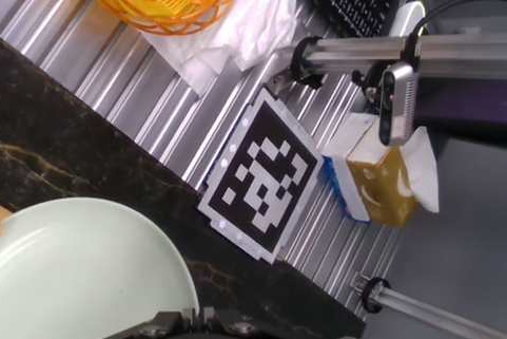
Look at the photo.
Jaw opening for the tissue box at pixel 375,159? 7.1 cm
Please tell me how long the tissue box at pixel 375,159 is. 14.9 cm
